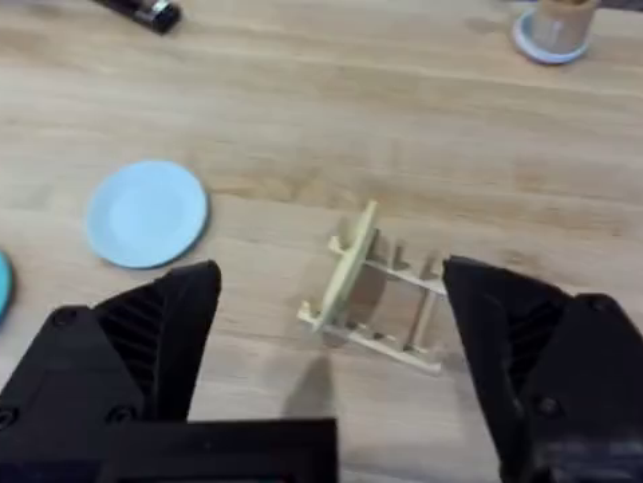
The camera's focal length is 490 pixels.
Which is more close to camera, the spot at pixel (249, 405) or the spot at pixel (563, 130)?
spot at pixel (249, 405)
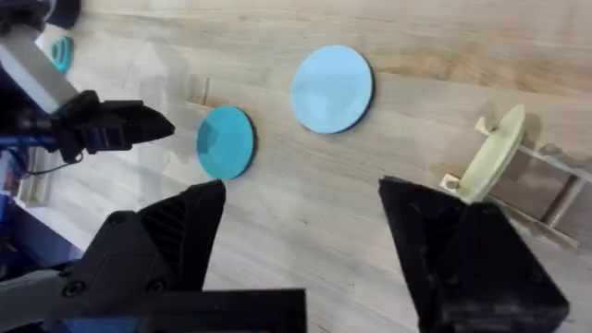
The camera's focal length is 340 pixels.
Which is more close to camera, the spot at pixel (528, 37) or the spot at pixel (57, 43)?
spot at pixel (528, 37)
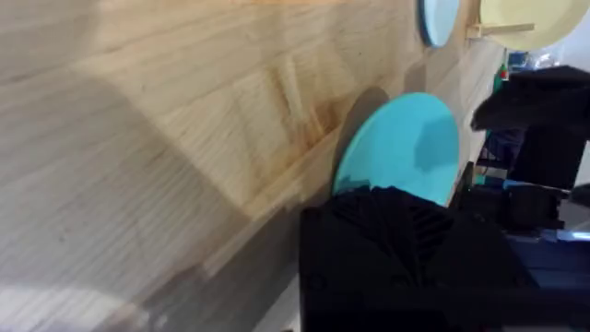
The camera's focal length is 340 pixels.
Which is more close to camera, the spot at pixel (504, 117) or the spot at pixel (196, 179)?
spot at pixel (196, 179)
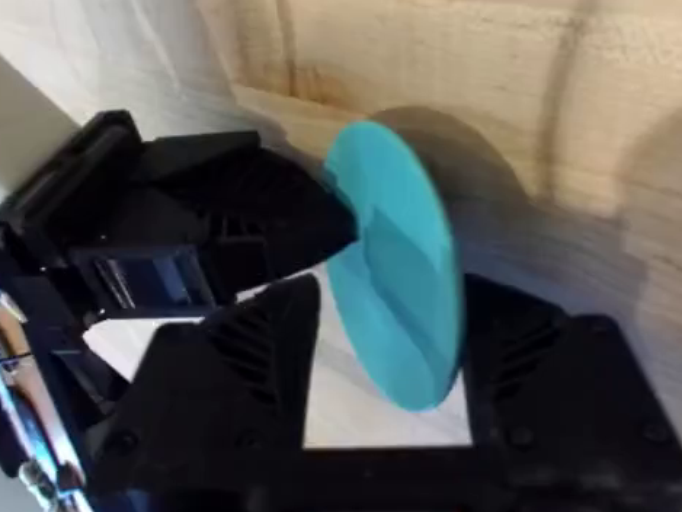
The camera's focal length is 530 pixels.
Which is more close to camera, the spot at pixel (665, 185) or the spot at pixel (16, 400)?
spot at pixel (665, 185)
